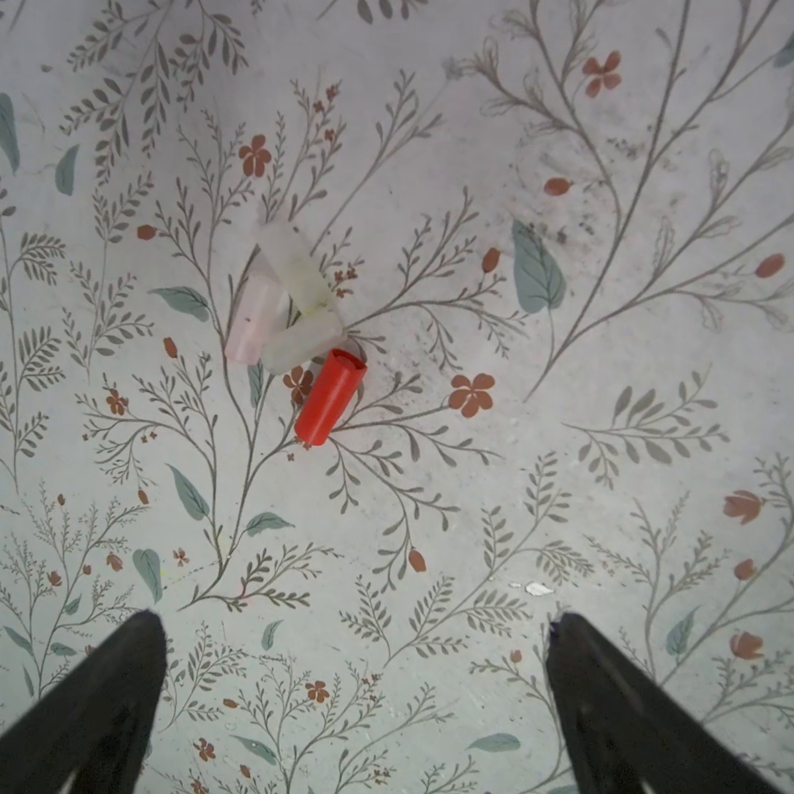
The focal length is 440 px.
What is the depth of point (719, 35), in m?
0.133
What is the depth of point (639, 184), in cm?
14.8
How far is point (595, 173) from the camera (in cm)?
15.0
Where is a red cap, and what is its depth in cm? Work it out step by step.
Location: (344, 370)
Edge pixels: (307, 442), (351, 354)
Size in pixels = √((351 − 307)² + (442 − 354)²) = 98 px
Actual size ≈ 4.1 cm
Distance = focal length × actual size ÷ size in pixels = 440 × 4.1 ÷ 98 = 18.4 cm
